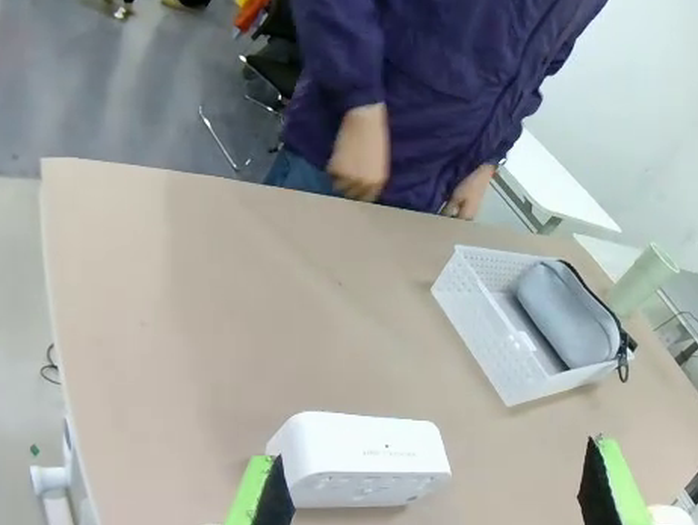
lens-to-pixel <485, 512> distance (mm)	483
white box pixel	<360, 459>
